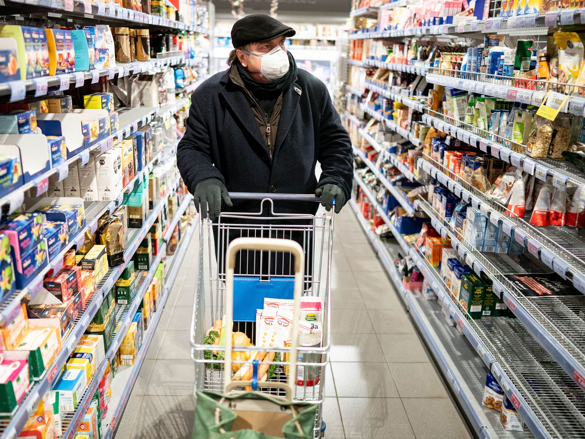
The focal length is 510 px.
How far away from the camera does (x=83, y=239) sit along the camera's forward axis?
2469mm

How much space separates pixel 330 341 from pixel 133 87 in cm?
315

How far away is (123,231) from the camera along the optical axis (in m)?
3.17

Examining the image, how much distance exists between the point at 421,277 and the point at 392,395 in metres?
1.43

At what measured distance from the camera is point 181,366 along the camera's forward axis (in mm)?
3479

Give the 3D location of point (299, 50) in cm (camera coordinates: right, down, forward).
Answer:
(15, -374, 1124)

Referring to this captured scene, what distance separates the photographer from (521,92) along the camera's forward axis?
252 centimetres

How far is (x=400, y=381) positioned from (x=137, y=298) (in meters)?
1.84

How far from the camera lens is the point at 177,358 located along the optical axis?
3581 mm

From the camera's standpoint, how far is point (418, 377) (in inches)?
136

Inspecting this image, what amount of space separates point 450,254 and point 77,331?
2542mm

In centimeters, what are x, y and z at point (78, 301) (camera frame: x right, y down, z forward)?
(-102, 39, 241)

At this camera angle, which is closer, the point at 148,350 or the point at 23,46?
the point at 23,46

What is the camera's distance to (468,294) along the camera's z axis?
3206 millimetres

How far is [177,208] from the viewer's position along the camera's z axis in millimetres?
5448

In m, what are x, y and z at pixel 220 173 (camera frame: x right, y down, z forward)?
(-0.34, -0.21, 2.35)

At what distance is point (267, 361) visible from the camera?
5.84ft

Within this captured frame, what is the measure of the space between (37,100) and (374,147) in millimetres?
4562

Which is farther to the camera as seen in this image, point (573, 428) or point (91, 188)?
point (91, 188)

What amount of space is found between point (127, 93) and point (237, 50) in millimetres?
2086

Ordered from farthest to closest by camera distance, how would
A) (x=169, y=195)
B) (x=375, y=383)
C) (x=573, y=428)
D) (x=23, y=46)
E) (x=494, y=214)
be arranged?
(x=169, y=195), (x=375, y=383), (x=494, y=214), (x=573, y=428), (x=23, y=46)

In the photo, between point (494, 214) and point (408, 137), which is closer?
point (494, 214)

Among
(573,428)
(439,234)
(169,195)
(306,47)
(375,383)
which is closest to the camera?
(573,428)
